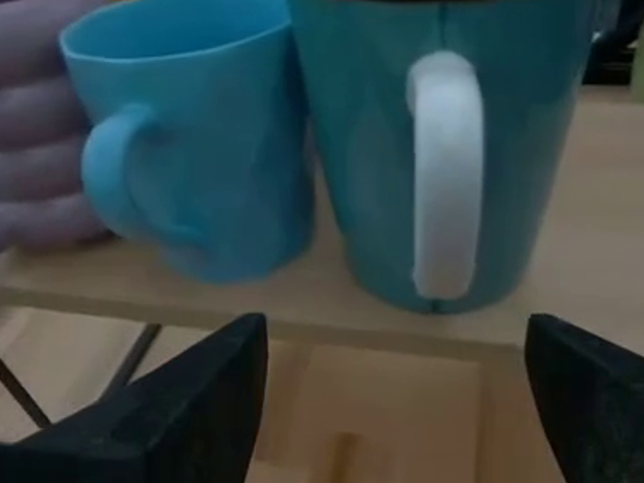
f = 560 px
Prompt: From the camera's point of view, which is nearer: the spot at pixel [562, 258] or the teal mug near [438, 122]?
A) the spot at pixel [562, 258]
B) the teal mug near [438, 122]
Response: B

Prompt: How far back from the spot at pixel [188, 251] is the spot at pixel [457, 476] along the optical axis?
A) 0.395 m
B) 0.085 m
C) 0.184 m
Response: B

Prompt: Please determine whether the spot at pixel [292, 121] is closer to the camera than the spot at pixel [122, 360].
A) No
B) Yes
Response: B

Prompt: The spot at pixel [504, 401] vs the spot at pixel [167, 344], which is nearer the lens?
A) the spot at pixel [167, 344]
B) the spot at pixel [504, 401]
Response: B

